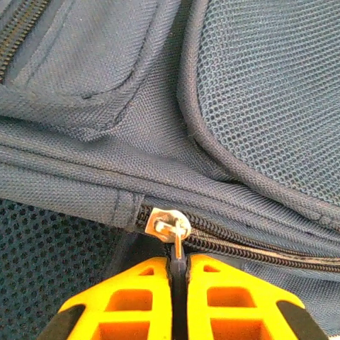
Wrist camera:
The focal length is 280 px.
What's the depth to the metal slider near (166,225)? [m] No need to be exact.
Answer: The estimated depth of the metal slider near (166,225) from the camera is 0.08 m.
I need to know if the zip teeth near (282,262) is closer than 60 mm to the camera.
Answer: Nope.
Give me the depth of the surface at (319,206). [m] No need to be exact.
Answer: The surface at (319,206) is at a depth of 0.10 m.
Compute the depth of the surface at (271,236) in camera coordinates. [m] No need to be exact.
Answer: Measured from the camera, the surface at (271,236) is 0.10 m away.
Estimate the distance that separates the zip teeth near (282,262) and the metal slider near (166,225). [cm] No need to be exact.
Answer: As the crow flies, the zip teeth near (282,262) to the metal slider near (166,225) is 5 cm.
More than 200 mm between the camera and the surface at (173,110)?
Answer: Nope.
